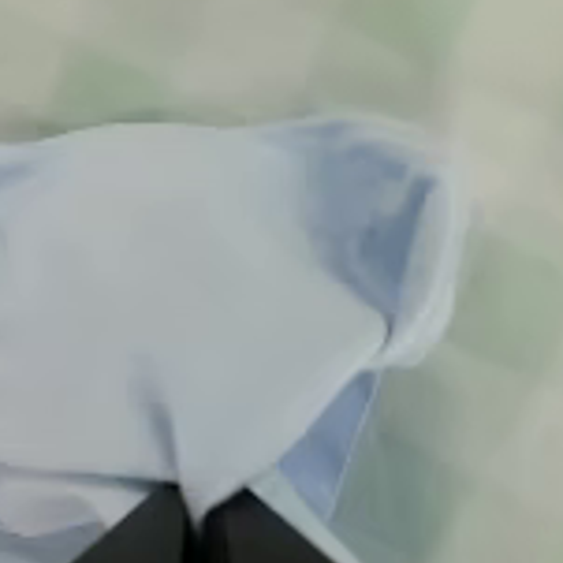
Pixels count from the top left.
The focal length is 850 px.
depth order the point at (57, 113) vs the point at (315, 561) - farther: The point at (57, 113)
